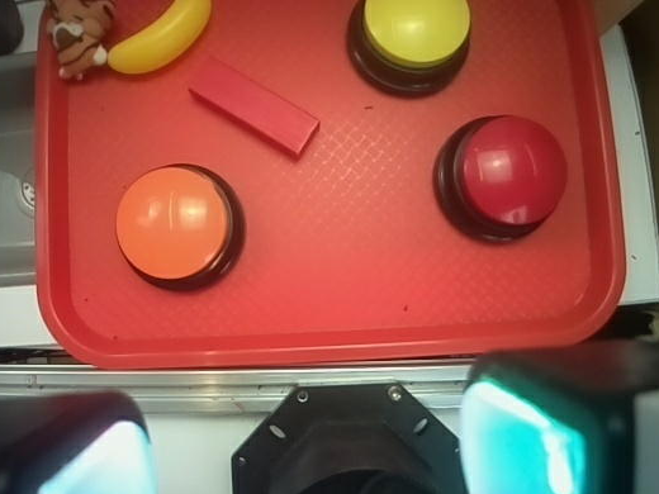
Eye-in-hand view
[request] Depth of the surface at [216, 237] from the viewer in inches? Round it.
[reply] 10 inches
[request] If I'm looking through this camera, how far away is the surface at [420, 188] in inches? Round it.
[reply] 12 inches
[request] What depth would a depth sensor at the camera report for the surface at [325, 109] in inches? Round it.
[reply] 12 inches
[request] The surface at [266, 114] is how far from the surface at [190, 39] in inches? Round it.
[reply] 3 inches
